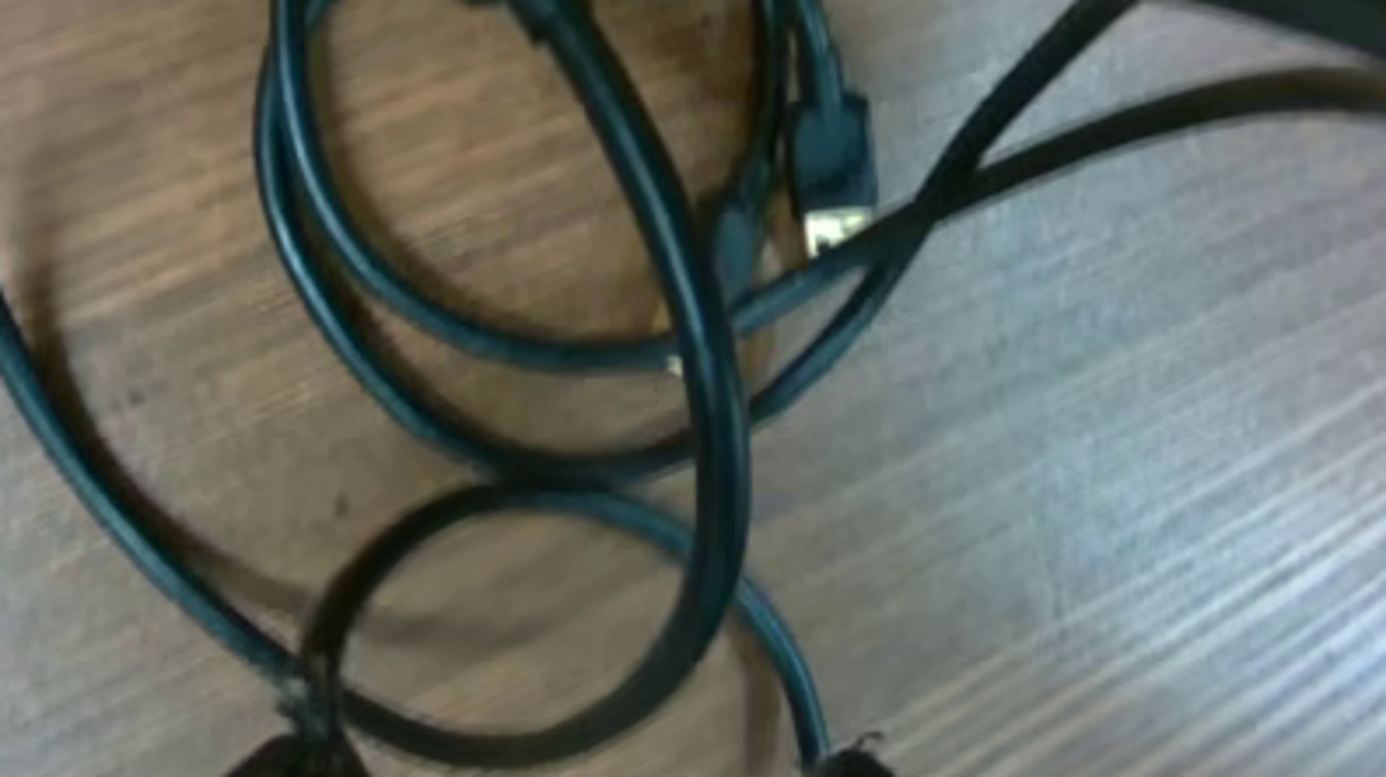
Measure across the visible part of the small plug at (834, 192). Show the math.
Actual size ≈ 2.4 cm
Opposite edges: (825, 105), (840, 241)
Size in the image = √((840 − 825)² + (241 − 105)²) = 137 px
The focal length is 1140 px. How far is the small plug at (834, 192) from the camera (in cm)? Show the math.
Distance = focal length × actual size ÷ size in the image = 1140 × 2.4 ÷ 137 = 20.0 cm
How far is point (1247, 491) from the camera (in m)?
0.247
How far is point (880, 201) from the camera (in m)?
0.213
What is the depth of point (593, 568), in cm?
20.2
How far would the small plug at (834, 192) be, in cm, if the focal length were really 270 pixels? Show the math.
Distance = focal length × actual size ÷ size in the image = 270 × 2.4 ÷ 137 = 4.7 cm
